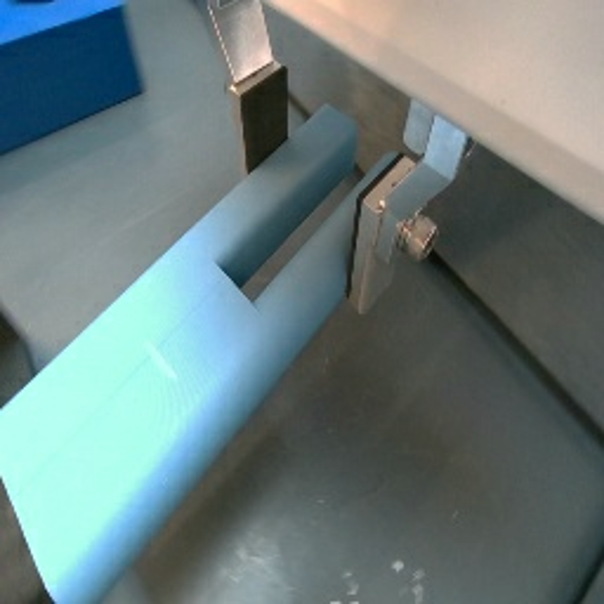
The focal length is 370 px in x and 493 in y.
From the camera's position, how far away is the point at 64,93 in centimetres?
25.6

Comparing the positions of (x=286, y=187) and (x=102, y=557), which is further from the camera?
(x=286, y=187)

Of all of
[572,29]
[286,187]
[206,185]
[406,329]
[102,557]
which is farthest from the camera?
[206,185]

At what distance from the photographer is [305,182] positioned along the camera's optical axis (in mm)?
147

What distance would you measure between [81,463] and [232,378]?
43 millimetres

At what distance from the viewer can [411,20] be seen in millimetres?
70

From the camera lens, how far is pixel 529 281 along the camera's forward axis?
0.621 feet

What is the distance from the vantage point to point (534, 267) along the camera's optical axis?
188 millimetres

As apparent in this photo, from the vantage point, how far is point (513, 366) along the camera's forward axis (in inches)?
7.66

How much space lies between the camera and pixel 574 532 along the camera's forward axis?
0.524ft

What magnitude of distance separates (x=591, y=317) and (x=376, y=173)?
12.1 cm

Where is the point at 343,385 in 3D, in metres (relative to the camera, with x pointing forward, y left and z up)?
(0.186, -0.024, -0.032)

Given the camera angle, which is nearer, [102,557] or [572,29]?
[572,29]

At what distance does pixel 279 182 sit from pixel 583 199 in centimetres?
10.2

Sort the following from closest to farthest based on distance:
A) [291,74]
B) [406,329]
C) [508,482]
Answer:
[508,482], [406,329], [291,74]

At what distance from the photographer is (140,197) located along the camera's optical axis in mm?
239

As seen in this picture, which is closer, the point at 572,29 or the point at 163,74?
the point at 572,29

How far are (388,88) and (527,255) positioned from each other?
0.375 feet

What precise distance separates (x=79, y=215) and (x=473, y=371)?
0.793 ft

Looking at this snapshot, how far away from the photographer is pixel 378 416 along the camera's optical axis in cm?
18.0

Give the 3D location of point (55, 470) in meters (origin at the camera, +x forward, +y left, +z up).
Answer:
(0.094, 0.062, -0.033)

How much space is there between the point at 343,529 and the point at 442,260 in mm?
128

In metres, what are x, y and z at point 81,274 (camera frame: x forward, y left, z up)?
(0.210, 0.122, 0.012)
